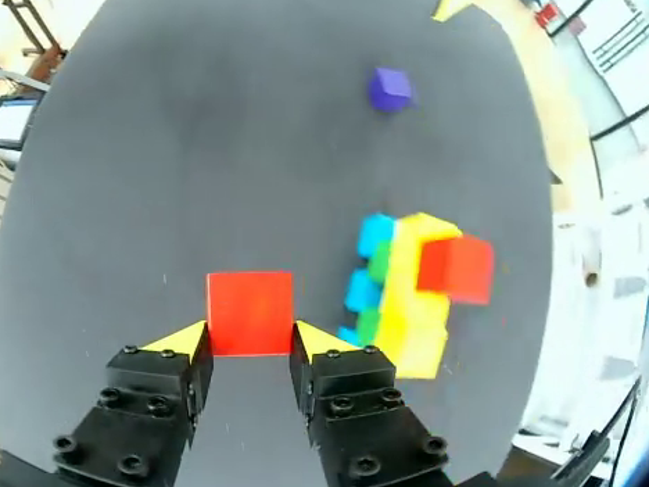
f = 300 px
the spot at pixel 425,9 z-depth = 324mm
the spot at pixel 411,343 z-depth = 152mm
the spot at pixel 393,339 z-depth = 160mm
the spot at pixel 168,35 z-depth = 211mm
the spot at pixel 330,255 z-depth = 236mm
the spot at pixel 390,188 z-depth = 259mm
